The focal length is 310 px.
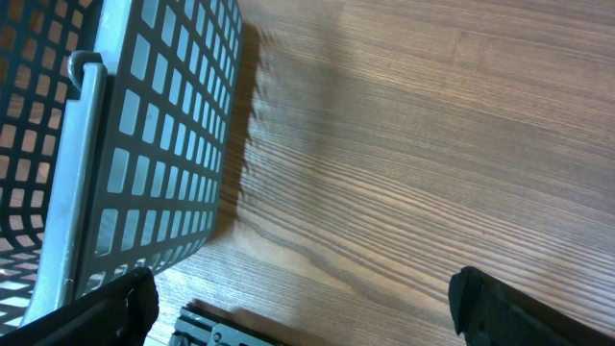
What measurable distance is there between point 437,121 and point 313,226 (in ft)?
0.690

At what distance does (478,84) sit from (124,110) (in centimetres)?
40.7

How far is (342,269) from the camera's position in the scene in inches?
15.35

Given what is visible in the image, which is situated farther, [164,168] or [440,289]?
[440,289]

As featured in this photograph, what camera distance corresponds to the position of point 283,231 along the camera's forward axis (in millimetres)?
405

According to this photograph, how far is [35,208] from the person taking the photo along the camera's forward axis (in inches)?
15.84

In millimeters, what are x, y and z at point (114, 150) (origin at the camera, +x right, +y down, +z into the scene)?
(-111, -13, 177)

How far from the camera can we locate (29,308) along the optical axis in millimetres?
155

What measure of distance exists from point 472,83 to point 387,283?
28.0cm

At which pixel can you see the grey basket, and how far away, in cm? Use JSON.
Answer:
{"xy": [144, 144], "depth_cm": 20.7}

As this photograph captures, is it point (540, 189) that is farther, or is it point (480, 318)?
point (540, 189)

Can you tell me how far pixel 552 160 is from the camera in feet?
1.248

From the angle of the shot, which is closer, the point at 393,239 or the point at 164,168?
the point at 164,168

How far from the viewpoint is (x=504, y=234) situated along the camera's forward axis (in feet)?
1.227

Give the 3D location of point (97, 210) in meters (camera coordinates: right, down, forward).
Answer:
(-0.115, 0.020, 0.169)

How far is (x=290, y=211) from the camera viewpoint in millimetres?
408

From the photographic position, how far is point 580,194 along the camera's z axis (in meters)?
0.371

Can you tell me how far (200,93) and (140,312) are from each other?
0.236 meters
